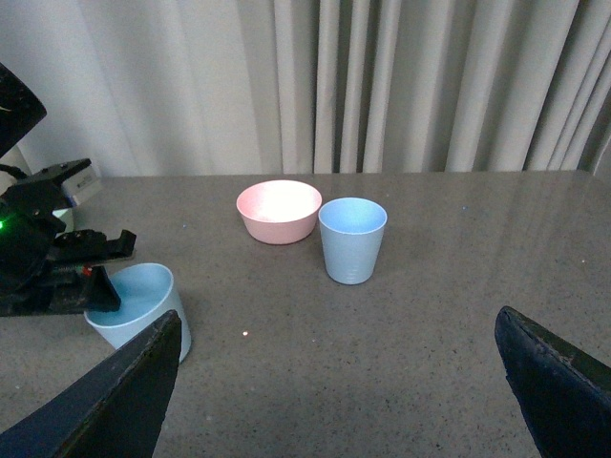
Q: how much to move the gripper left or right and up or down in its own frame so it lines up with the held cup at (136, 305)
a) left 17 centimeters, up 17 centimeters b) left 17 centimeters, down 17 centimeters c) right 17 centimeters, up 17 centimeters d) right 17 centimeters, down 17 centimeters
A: b)
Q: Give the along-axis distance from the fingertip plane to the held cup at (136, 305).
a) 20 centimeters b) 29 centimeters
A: a)
